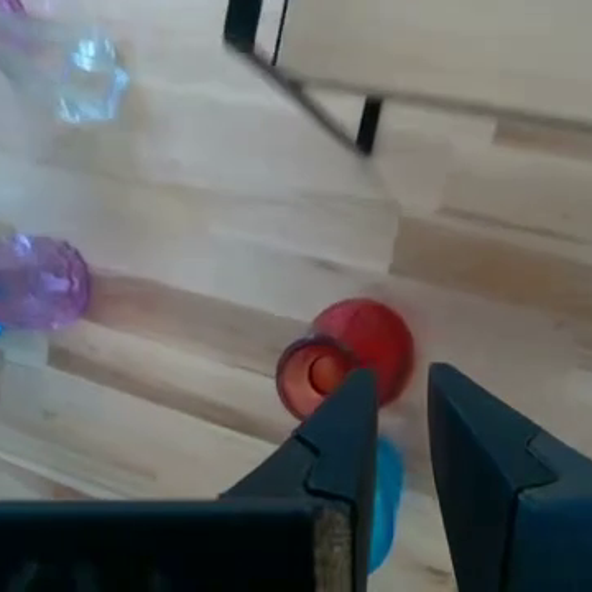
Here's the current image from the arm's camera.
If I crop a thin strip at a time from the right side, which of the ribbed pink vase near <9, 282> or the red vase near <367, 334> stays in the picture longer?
The ribbed pink vase.

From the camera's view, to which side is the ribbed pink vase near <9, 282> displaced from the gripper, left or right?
Left.

